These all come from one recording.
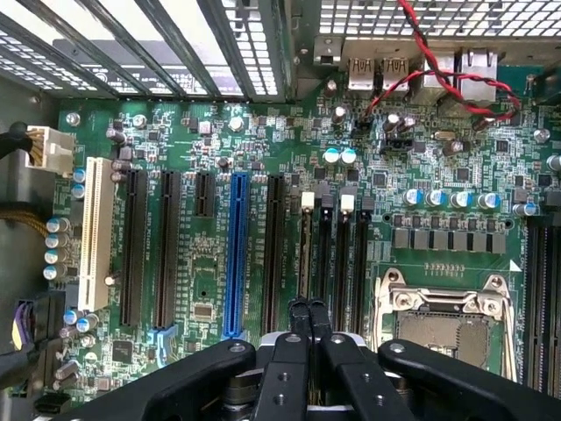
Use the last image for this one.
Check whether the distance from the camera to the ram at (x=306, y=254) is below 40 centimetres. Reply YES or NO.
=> YES
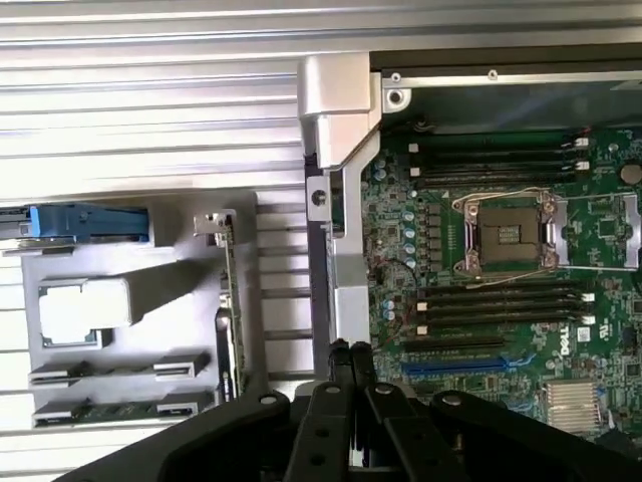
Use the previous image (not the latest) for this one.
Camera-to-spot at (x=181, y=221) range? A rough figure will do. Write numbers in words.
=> twenty centimetres
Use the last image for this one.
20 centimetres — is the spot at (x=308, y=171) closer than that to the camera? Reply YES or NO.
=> NO
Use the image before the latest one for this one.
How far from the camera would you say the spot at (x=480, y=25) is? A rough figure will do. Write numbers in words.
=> fifteen centimetres
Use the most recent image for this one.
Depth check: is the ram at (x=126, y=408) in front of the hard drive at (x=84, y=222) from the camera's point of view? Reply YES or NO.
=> NO
